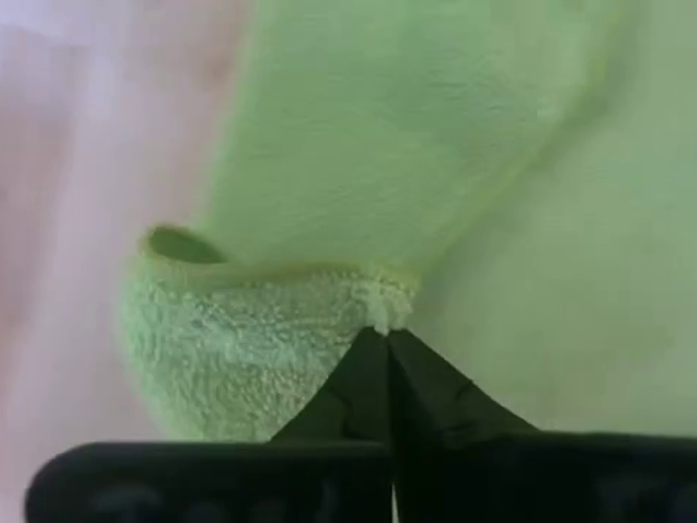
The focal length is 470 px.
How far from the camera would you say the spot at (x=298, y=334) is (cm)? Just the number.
13.1

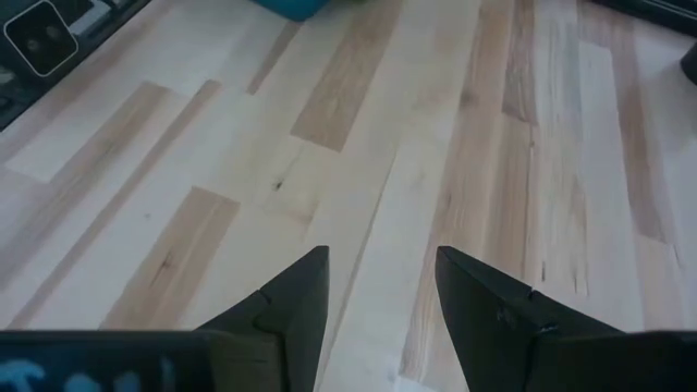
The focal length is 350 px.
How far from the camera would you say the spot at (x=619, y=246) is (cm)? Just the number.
29.6

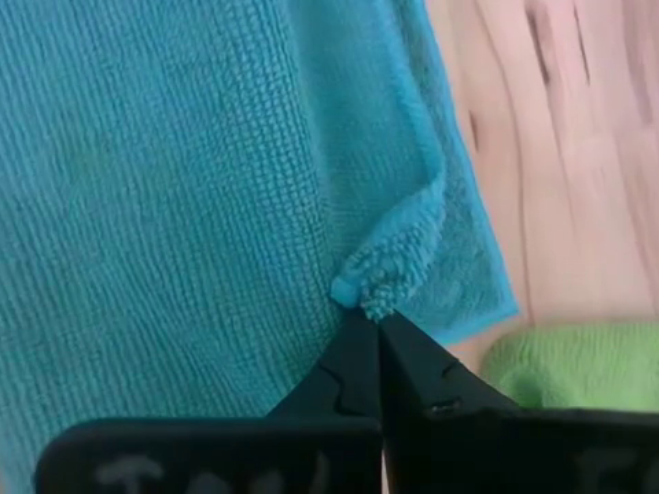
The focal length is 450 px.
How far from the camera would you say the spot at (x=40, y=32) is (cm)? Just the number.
11.0

